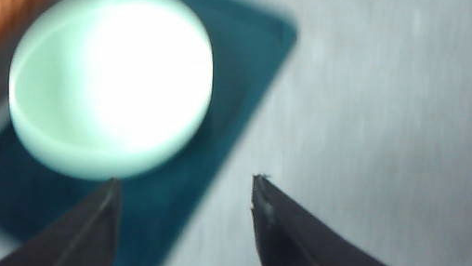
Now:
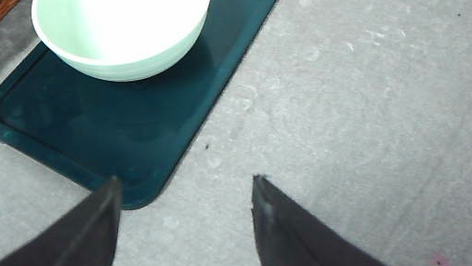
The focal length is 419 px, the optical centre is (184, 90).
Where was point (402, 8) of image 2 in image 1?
[422, 82]
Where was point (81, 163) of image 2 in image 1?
hidden
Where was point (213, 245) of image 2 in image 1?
out of view
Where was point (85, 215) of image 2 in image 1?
on the gripper
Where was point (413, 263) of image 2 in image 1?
out of view
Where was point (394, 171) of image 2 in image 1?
out of view
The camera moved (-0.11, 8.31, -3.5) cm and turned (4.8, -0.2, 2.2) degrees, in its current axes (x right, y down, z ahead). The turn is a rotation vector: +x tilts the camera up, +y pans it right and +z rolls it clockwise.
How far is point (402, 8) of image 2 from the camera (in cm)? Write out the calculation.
In image 1: (422, 82)
Lens distortion: small
Corrected for the turn = (422, 82) rotated by (-4.8, 0.2, -2.2) degrees = (424, 108)
Shift in y = 108 - 8 = 100 px
Pixels from centre = 108 - 90 = 18 px
Depth = (focal length * move down - pixels from centre * move ahead) / shift = (419 * 8.31 - 18 * (-3.5)) / 100 = (3481.89 - (-63)) / 100 = 3544.89 / 100 = 35.4 cm
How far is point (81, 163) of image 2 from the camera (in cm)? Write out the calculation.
In image 1: hidden, so can't triangulate
Depth ~ 30.4 cm
